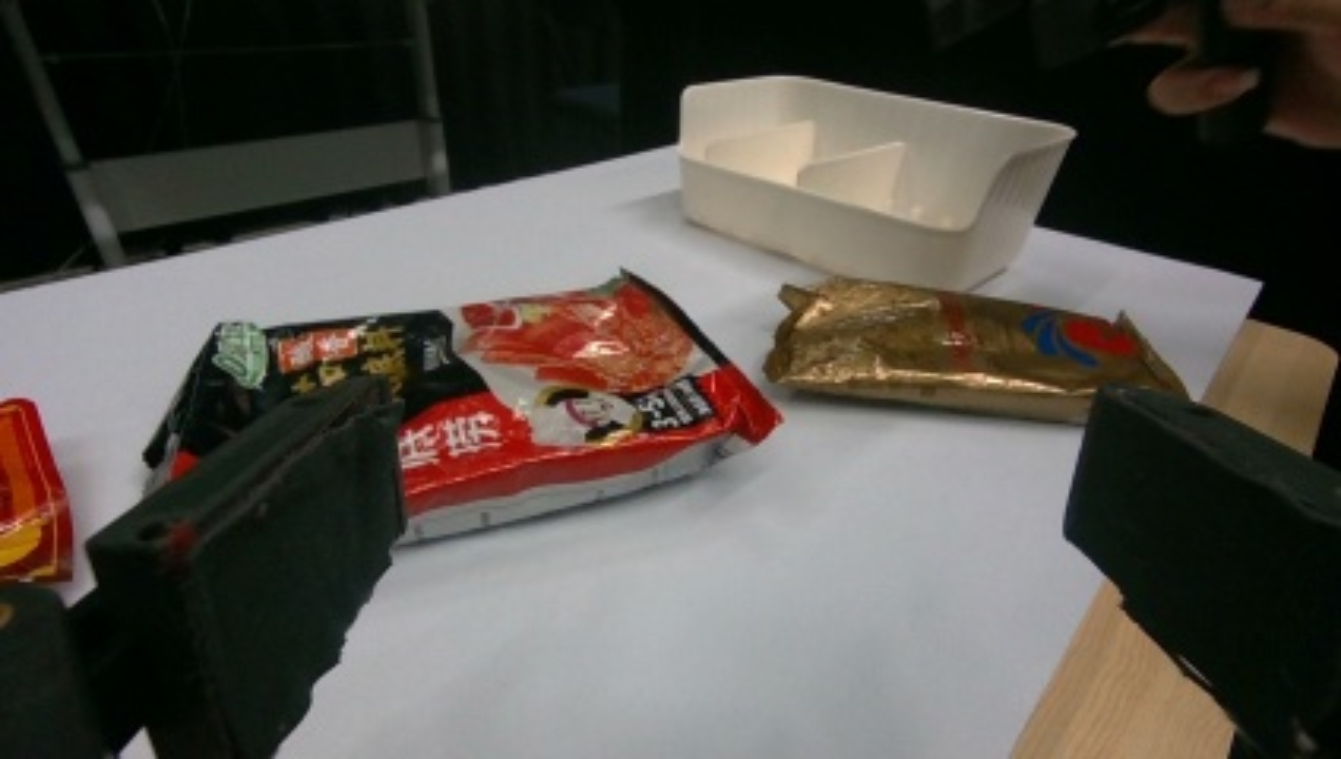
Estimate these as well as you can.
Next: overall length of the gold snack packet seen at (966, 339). 18.5 cm
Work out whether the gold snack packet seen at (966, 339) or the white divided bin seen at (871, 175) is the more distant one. the white divided bin
